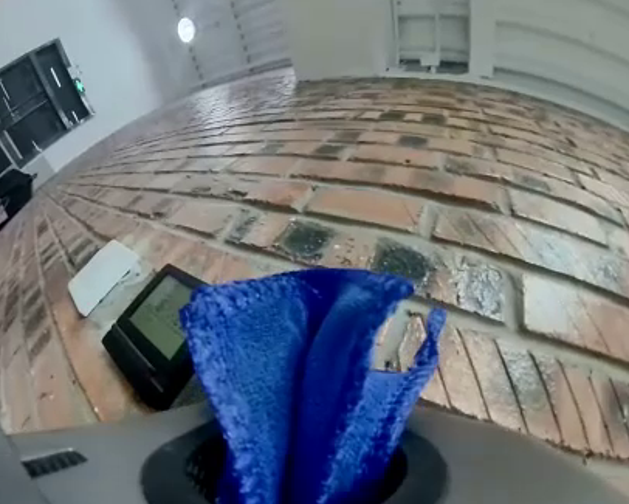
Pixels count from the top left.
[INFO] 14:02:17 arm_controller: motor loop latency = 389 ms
Which has the larger depth value, the point at (180, 154) or the point at (115, 348)? -> the point at (180, 154)
How much distance separates the camera from the point at (358, 203) in cm? Roughly is fine. -> around 23 cm
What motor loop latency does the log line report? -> The log reports a motor loop latency of 389 ms.
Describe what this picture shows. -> A wide-angle view shows a bright blue cloth in front of a brick wall, with a dark-framed device with a greenish screen and a small white item nearby.
Please report the distance between the lens and the soft blue cloth at (301, 382). [cm] Roughly is fine. -> around 8 cm
Next, the distance between the soft blue cloth at (301, 382) and the point at (295, 224). [cm] Roughly is fine. -> around 16 cm
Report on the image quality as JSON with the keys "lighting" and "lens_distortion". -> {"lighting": "bright", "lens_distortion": "strong, with straight lines looking curved"}
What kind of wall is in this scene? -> It is a brick wall with reddish-brown bricks and some darker ones.
